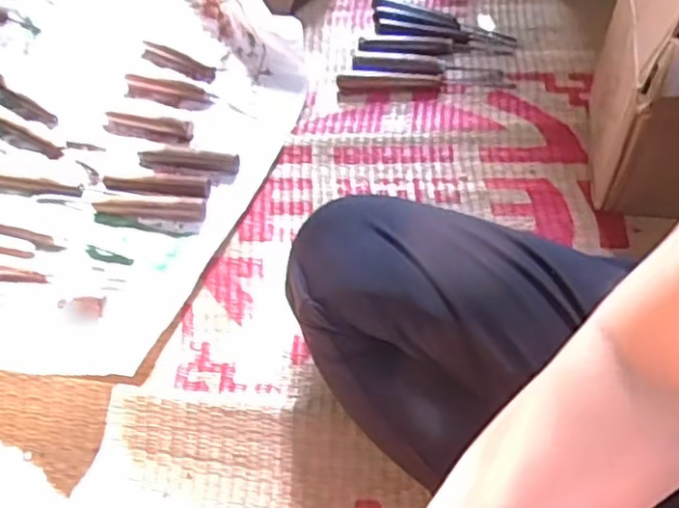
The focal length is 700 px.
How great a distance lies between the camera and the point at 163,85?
0.756 m

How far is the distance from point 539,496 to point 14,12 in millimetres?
811

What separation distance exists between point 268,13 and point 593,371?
0.573 m

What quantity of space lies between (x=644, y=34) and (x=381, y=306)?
11.42 inches

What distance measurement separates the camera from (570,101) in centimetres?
73.5

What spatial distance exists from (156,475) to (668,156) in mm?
462

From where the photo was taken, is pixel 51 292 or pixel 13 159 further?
pixel 13 159

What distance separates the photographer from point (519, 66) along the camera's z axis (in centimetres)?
76.2

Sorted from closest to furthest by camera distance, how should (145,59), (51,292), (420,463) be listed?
(420,463), (51,292), (145,59)

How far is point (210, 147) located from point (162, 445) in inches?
11.78

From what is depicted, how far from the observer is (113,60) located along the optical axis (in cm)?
77.2

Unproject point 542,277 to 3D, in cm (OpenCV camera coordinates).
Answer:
(13.0, 1.5, 45.4)

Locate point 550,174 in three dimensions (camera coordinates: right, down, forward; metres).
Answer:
(0.201, -0.075, 0.677)

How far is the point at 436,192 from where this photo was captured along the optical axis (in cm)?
66.8

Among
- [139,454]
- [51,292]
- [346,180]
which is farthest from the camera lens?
[346,180]

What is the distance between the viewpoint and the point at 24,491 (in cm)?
51.5

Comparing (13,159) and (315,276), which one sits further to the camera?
(13,159)

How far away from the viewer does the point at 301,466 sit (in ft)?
1.706

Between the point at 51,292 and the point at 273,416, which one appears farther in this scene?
the point at 51,292

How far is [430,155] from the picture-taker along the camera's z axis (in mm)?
698

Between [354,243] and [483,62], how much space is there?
37.4cm

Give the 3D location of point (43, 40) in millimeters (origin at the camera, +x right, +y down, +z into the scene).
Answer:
(-343, -247, 805)

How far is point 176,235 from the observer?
0.644 metres
